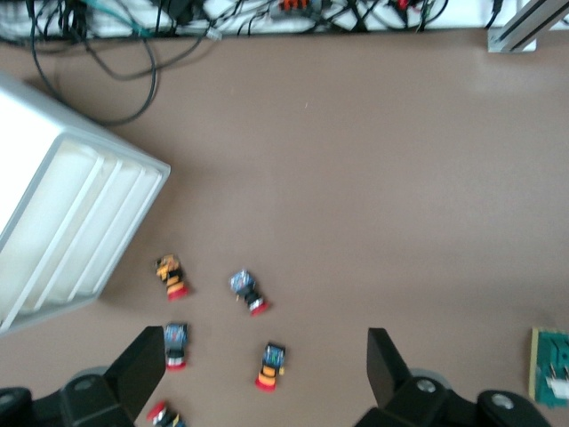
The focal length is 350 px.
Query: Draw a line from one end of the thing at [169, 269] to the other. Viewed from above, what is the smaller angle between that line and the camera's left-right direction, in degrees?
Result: 67 degrees
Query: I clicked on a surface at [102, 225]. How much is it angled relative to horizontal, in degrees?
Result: 87 degrees
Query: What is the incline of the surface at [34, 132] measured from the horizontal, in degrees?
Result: 4 degrees
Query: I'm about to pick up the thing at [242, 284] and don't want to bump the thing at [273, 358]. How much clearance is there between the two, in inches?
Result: 2 inches
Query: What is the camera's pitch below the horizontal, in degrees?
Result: 87 degrees
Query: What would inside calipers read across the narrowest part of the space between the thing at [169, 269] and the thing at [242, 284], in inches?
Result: 3 inches
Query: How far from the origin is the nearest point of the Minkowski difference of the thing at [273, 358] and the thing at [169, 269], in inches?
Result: 7 inches
